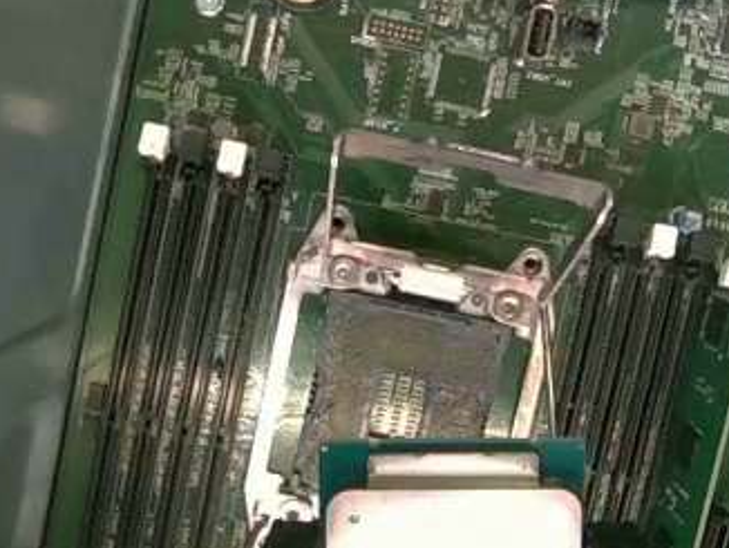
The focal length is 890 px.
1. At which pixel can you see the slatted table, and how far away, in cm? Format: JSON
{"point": null, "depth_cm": null}
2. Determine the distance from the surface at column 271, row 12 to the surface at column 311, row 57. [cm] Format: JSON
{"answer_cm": 1.7}
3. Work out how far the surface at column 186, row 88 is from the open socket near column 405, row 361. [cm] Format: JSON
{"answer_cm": 9.8}
